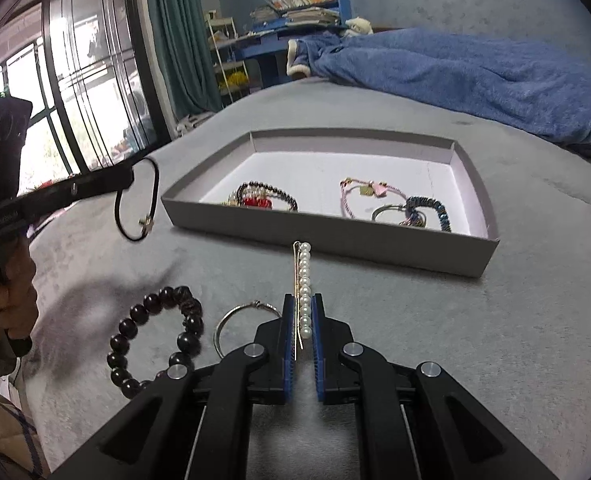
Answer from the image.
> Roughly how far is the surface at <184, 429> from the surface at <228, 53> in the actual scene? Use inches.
95.8 inches
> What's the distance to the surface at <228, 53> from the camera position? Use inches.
65.9 inches
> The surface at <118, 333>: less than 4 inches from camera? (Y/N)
N
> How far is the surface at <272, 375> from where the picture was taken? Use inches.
2.8 inches
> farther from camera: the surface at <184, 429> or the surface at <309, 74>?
The surface at <309, 74>
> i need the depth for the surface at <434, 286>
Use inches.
5.8 inches
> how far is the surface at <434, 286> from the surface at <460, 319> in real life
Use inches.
1.2 inches
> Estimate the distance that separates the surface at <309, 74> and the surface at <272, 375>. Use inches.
43.2 inches
